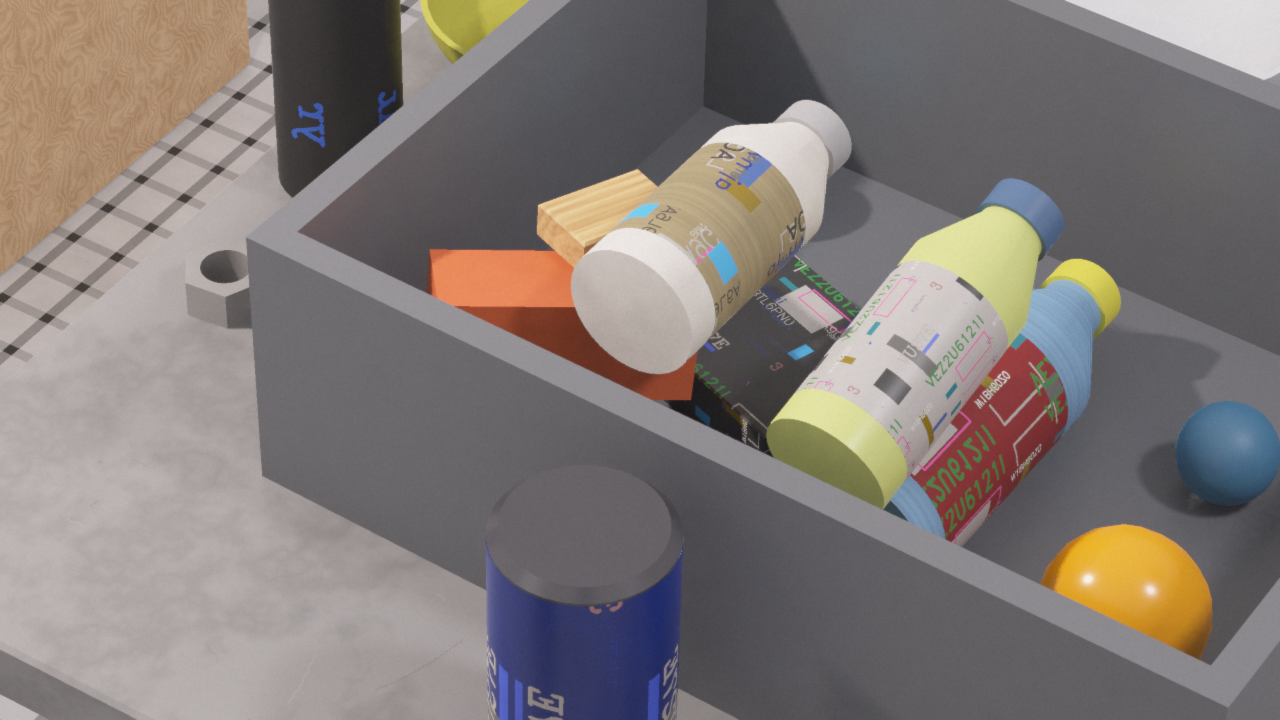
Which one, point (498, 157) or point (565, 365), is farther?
point (498, 157)

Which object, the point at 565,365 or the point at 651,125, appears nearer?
the point at 565,365

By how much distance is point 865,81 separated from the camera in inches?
60.55

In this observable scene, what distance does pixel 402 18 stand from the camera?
3.213 m

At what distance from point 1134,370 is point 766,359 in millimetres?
154

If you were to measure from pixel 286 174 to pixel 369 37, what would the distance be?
8.5 cm

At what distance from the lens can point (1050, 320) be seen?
4.635 ft

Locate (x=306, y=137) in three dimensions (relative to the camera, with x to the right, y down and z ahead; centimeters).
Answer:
(-13.6, -9.1, 152.0)

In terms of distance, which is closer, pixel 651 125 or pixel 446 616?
pixel 446 616

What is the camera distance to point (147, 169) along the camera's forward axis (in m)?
3.054

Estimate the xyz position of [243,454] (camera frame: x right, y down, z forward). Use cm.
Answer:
(-15.3, 3.7, 144.1)

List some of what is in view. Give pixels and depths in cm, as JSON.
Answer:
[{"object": "bottle", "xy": [919, 348], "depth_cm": 130.9}, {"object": "ball", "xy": [1227, 453], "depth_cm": 139.9}]

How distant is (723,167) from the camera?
1.370 m

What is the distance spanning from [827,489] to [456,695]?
17.6 centimetres

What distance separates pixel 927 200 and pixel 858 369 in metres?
0.265

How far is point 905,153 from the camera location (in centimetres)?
154.8

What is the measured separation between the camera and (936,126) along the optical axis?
5.016 ft

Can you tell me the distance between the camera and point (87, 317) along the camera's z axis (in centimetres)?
149.8
